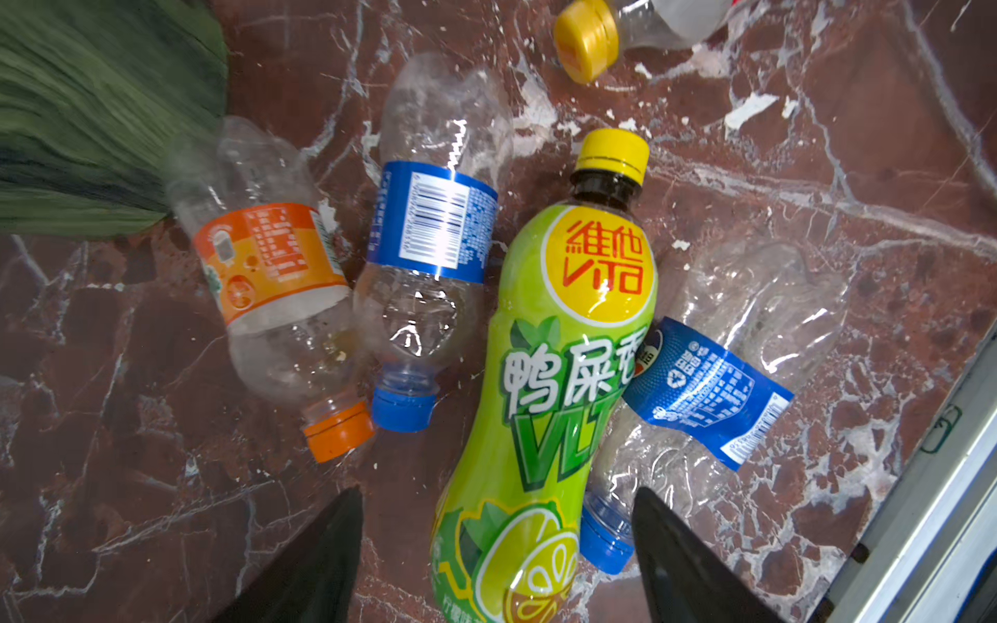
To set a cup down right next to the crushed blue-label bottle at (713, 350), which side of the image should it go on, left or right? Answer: Right.
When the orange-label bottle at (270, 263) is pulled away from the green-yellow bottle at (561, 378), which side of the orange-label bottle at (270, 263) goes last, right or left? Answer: Right.
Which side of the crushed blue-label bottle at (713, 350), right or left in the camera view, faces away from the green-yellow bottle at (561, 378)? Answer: Right.
